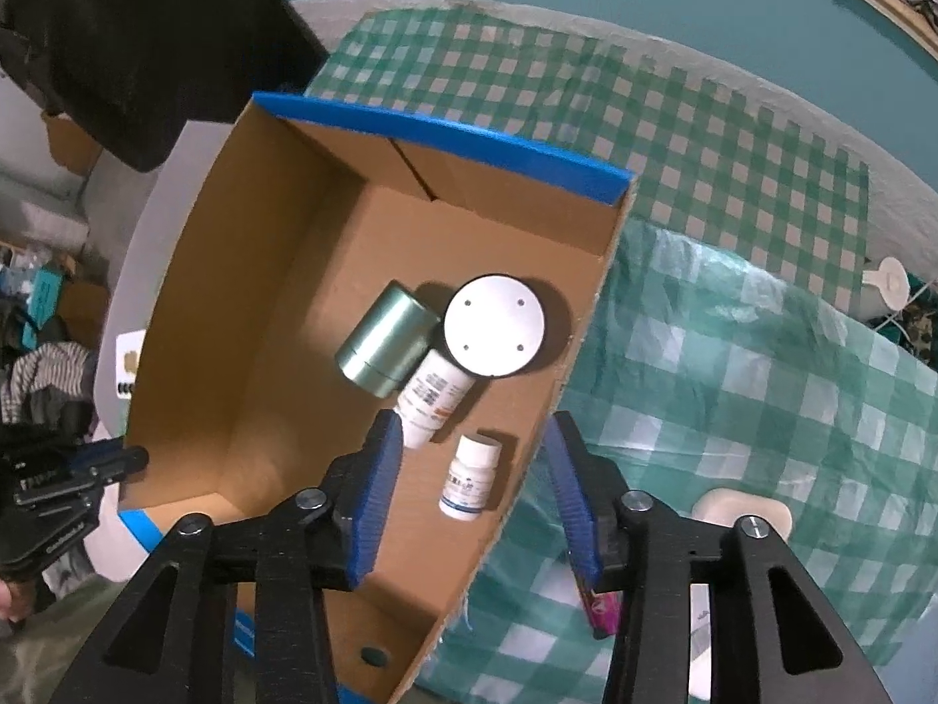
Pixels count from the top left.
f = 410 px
[request] Pushed sideways the short way to the frame's border, which border does the green checked cloth at 743,355 hit, left or right?
1: right 2: left
[reply] 1
[request] To drag a selection box from the center of the green metal canister at 383,345 to the center of the small pill bottle at 470,478 in top-origin pixel coordinates, would the y displacement be positive or negative?
1: negative 2: positive
[reply] 2
[request] If the image were mistakenly rotated a full 360 degrees, which side of centre would the cardboard box at 277,262 land on, right or left?
1: right 2: left
[reply] 2
